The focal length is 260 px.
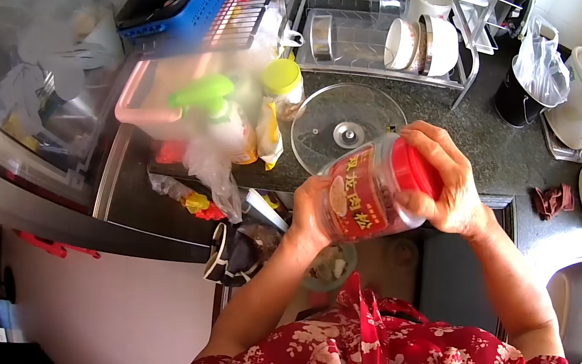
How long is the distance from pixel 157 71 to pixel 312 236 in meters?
0.476

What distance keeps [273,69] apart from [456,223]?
1.257ft

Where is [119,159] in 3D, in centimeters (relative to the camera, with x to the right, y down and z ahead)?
(-39.1, -4.3, 50.5)

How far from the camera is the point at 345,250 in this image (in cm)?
98.6

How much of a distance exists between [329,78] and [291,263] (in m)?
0.436

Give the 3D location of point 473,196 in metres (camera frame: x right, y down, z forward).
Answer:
(0.184, 0.018, 0.222)

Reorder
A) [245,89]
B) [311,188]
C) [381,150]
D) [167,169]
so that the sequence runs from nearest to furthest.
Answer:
1. [381,150]
2. [311,188]
3. [245,89]
4. [167,169]

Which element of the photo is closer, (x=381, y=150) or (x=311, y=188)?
(x=381, y=150)

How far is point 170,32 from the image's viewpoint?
371 mm

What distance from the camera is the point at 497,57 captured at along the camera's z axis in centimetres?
50.7

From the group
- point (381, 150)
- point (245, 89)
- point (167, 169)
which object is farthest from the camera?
point (167, 169)

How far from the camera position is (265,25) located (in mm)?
459

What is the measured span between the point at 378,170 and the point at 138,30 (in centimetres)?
46.4

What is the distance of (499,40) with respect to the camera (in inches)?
19.43

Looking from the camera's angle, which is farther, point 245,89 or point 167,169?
point 167,169

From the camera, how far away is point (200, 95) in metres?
0.361

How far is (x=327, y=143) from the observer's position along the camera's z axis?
1.757ft

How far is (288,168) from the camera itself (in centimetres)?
53.1

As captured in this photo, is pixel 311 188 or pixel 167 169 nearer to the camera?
pixel 311 188

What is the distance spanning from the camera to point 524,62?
1.162 feet

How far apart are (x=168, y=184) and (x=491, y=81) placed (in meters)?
0.952

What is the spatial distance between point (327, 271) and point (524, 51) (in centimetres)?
98.2

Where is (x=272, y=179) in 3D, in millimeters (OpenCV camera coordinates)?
(-37, -4, 521)
